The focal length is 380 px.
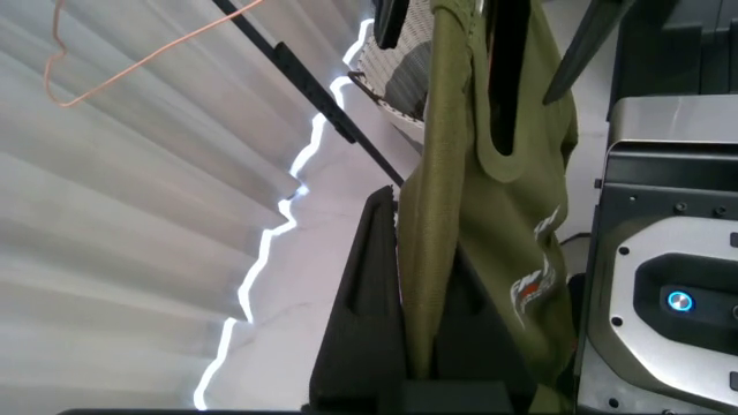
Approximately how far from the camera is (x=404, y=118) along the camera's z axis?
88.5 centimetres

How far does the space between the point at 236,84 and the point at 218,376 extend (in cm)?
110.8

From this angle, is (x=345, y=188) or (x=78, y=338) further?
(x=345, y=188)

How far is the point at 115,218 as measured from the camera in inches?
43.58

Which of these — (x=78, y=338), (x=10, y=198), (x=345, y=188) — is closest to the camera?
(x=10, y=198)

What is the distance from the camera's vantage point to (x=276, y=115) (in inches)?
60.92

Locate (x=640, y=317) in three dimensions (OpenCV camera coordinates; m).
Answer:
(0.213, 0.084, 0.289)

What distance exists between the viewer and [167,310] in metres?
1.268

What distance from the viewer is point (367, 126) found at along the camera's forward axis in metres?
1.615

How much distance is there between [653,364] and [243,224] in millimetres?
1405

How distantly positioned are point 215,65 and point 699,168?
1365mm

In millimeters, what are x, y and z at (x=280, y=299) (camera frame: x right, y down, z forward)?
(-334, 343, 1439)

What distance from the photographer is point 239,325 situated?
1.462 metres

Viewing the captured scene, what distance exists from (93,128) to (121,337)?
0.641m

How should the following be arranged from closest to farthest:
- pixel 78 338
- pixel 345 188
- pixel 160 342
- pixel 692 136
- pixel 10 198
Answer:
1. pixel 692 136
2. pixel 10 198
3. pixel 78 338
4. pixel 160 342
5. pixel 345 188

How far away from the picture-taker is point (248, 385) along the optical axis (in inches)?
52.83

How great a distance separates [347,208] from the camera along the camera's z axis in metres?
1.470

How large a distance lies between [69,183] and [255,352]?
0.814 meters

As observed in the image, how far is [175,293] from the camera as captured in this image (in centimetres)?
127.6

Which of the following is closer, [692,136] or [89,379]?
[692,136]

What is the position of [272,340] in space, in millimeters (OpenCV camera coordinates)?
(-349, 480, 1372)

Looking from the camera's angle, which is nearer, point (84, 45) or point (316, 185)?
point (84, 45)

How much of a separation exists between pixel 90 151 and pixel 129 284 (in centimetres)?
41.6
